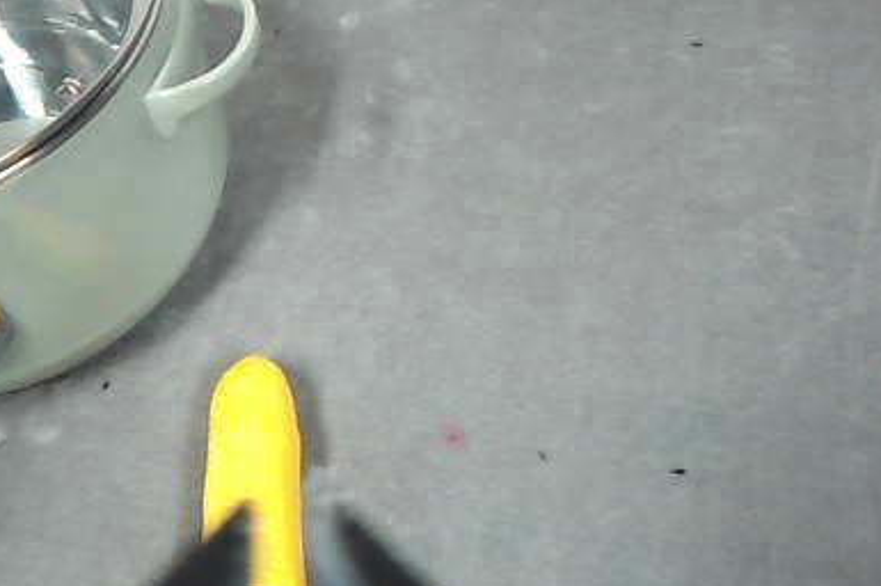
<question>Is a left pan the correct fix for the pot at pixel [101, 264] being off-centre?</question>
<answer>yes</answer>
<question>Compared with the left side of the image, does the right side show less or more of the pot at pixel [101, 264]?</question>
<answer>less</answer>
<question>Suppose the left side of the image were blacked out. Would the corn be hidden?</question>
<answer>yes</answer>
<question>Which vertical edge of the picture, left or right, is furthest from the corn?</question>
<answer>right</answer>
